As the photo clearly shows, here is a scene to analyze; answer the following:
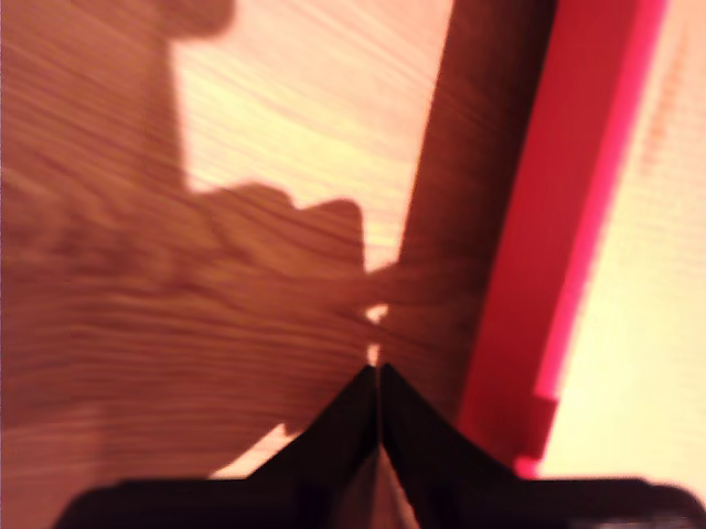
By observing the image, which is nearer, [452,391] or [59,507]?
[59,507]

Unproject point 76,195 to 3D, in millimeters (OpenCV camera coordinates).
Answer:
(-60, -16, 104)

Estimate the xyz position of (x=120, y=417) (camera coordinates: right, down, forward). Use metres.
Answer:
(-0.058, 0.034, 0.119)

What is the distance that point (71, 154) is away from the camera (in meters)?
0.102

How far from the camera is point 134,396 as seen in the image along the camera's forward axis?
119 millimetres

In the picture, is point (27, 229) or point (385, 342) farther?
point (385, 342)

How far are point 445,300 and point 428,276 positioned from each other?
0.038 feet

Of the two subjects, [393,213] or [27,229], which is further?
[393,213]

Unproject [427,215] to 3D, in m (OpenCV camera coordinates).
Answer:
(0.018, -0.018, 0.148)

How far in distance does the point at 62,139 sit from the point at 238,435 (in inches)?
3.28

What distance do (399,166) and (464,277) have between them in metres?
0.044

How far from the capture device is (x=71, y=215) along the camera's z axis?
0.105 metres

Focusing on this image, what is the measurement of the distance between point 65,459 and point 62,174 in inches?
2.55

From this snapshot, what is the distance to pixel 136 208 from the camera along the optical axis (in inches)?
4.34

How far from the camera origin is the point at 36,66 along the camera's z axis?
0.096 m

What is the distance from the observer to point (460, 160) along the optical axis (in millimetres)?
149

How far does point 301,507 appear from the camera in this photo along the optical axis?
0.058 m

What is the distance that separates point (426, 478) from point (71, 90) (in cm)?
9.9

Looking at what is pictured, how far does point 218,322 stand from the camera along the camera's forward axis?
4.91 inches

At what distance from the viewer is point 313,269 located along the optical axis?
13.4 cm

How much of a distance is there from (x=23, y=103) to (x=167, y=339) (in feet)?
0.188
